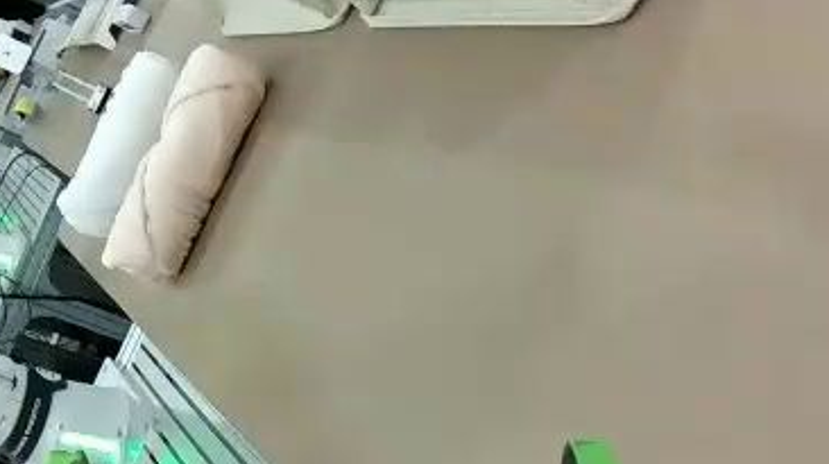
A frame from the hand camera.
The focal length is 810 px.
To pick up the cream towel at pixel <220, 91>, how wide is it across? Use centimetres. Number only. 7.2
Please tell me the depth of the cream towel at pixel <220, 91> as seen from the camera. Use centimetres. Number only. 68.4
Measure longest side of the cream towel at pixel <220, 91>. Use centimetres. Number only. 21.2
